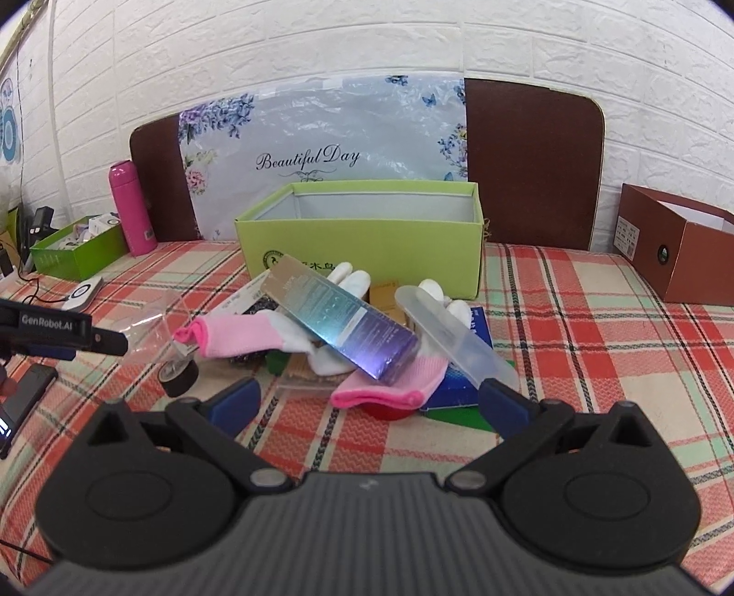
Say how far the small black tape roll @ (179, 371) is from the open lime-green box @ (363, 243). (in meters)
0.217 meters
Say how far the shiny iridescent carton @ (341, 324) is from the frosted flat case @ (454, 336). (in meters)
0.079 meters
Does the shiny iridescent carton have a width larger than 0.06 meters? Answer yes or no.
No
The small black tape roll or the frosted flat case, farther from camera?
The small black tape roll
